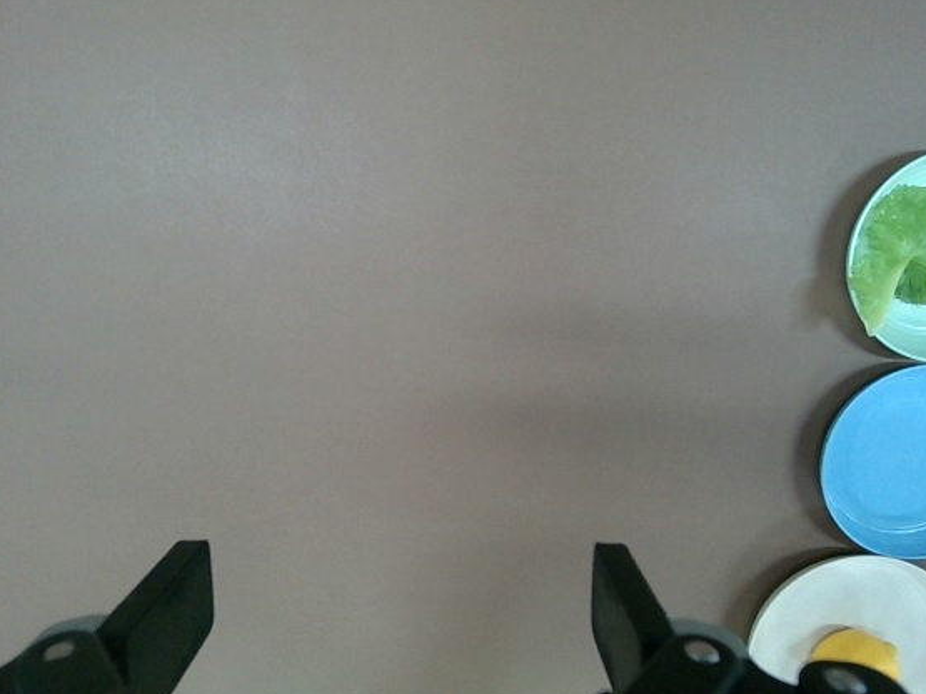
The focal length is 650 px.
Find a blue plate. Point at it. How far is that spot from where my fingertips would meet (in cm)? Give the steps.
Where the fingertips would meet: pixel (401, 580), depth ≈ 16.4 cm
Blue plate: pixel (898, 441), depth ≈ 63.7 cm
Forward = object depth − fingertip depth = 63.7 − 16.4 = 47.3 cm
Right of the fingertips ≈ 46.3 cm
Down from the fingertips ≈ 4.3 cm
Total distance = √(forward² + right² + down²) = √(47.3² + 46.3² + 4.3²) = 66.3 cm
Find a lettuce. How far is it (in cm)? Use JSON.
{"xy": [913, 252], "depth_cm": 58.6}
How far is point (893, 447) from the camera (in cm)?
63.8
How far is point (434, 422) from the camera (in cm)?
63.9
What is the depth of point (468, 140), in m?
0.596
